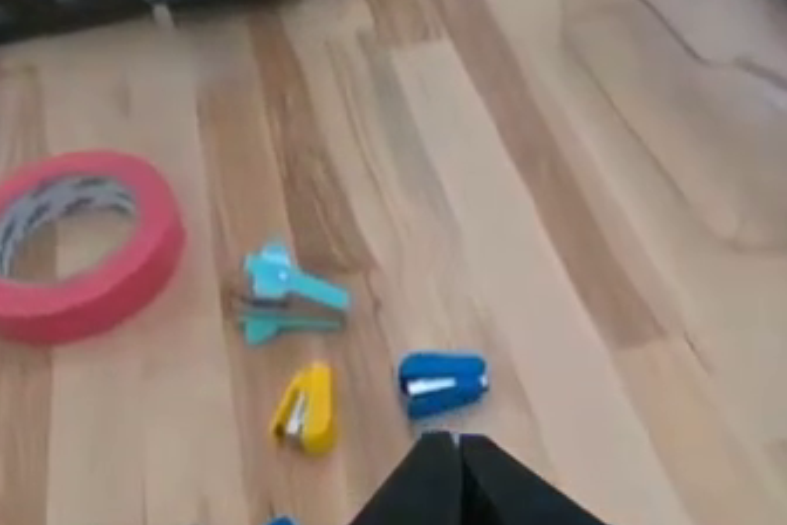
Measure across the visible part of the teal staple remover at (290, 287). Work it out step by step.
Physical size ≈ 4.3 cm
Edges: (283, 245), (298, 328)
Size in the image = √((298 - 283)² + (328 - 245)²) = 84 px
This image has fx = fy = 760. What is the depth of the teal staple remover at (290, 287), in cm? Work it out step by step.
Depth = focal length · physical size / size in the image = 760 · 4.3 / 84 = 38.9 cm
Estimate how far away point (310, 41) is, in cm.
52.5
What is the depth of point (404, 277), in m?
0.39
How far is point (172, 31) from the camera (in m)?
0.55
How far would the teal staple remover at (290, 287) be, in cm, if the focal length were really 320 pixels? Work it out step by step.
Depth = focal length · physical size / size in the image = 320 · 4.3 / 84 = 16.4 cm
